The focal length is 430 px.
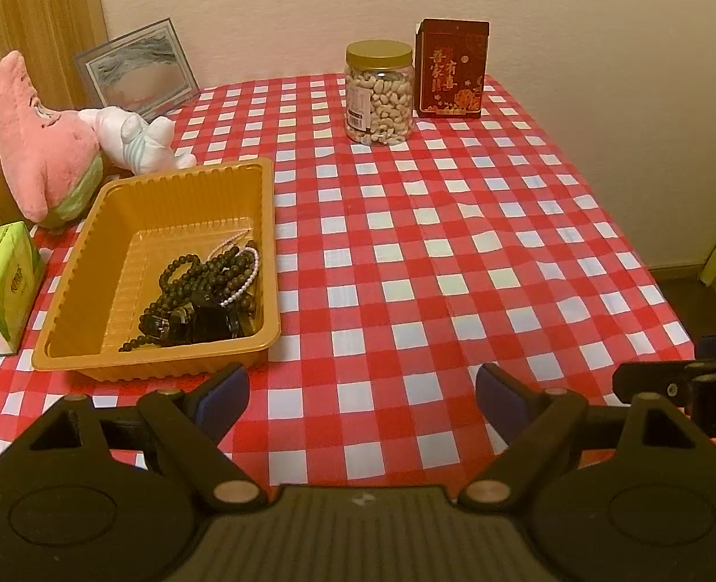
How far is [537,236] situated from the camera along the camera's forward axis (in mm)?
455

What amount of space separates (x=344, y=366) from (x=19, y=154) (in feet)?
1.515

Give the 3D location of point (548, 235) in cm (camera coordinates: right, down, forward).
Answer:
(21.9, -6.1, 45.6)

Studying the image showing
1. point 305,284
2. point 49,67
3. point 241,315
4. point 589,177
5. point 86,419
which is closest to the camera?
point 86,419

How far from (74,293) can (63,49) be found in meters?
0.508

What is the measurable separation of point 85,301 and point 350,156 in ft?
1.273

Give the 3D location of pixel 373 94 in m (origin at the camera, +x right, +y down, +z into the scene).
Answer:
(0.021, -0.264, 0.534)

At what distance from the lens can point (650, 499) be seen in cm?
5.0

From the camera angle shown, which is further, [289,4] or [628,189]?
[628,189]

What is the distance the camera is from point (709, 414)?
0.354 ft

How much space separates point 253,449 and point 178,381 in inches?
3.53

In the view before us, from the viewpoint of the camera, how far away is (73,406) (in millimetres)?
81

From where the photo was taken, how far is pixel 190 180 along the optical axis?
1.474ft

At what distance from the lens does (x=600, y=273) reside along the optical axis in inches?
16.18

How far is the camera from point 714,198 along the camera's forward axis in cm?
110.9

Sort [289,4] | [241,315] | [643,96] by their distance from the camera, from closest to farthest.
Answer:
[241,315]
[289,4]
[643,96]

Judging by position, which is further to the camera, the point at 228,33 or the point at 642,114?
the point at 642,114

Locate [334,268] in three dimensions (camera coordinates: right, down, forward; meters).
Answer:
(-0.024, -0.022, 0.429)

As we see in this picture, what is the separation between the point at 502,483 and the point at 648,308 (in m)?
0.416

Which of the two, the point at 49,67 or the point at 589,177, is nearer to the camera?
the point at 49,67

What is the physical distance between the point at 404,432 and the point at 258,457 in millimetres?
109

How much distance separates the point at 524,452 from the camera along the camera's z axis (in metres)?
0.073

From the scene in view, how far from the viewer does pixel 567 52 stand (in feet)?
2.514
